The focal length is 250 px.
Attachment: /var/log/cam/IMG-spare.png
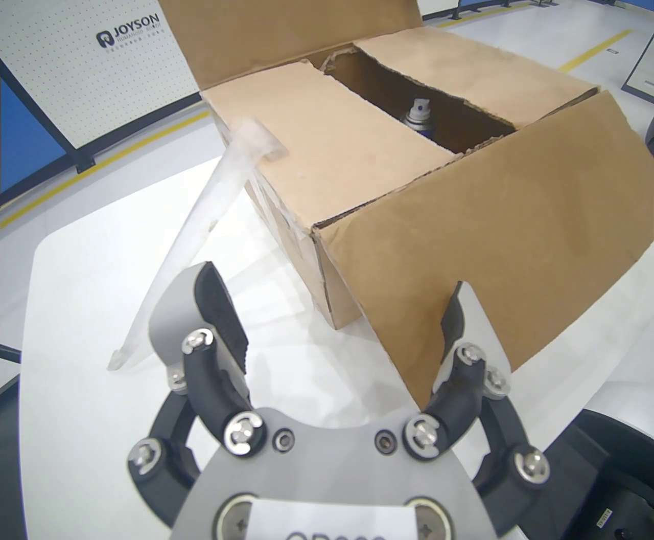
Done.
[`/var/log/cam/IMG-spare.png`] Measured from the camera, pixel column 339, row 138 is 0.178 m away.
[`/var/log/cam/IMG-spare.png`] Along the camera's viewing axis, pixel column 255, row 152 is 0.171 m out.
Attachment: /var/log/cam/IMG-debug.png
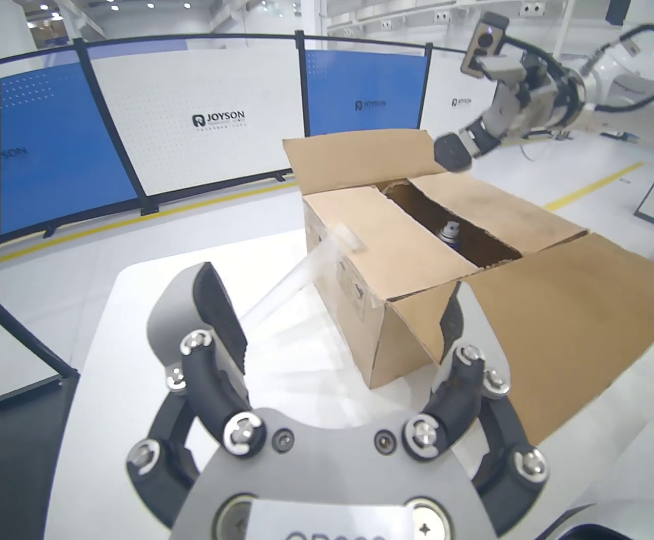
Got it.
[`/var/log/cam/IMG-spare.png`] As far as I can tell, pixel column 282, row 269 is 0.317 m from the camera.
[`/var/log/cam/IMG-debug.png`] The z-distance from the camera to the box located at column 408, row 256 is 0.252 m.
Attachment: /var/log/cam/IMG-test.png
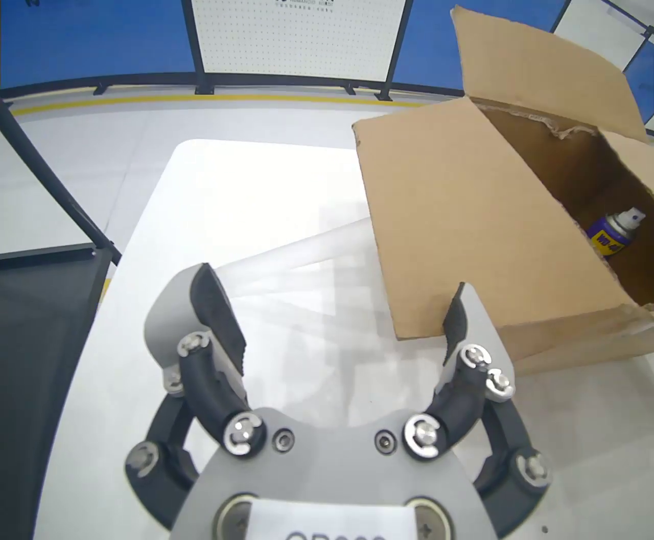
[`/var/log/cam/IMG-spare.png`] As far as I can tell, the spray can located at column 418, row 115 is 0.275 m from the camera.
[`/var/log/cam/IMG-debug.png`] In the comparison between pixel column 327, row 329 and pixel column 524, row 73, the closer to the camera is pixel column 524, row 73.
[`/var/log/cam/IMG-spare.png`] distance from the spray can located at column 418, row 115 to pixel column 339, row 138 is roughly 0.158 m
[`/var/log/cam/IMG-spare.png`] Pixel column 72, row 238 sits 0.382 m from the camera.
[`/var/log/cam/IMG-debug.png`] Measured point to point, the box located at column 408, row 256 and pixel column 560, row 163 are 3.818 m apart.
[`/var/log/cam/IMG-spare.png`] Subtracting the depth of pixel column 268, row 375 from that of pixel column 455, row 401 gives -0.183 m.
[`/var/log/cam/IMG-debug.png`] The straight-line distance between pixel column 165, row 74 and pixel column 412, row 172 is 2.144 m.
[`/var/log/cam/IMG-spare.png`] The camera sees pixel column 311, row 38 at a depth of 0.270 m.
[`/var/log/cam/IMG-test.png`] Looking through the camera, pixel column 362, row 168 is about 0.207 m away.
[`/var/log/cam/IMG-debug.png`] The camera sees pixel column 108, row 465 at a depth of 0.244 m.
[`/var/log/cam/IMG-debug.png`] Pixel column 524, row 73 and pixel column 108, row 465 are 0.600 m apart.
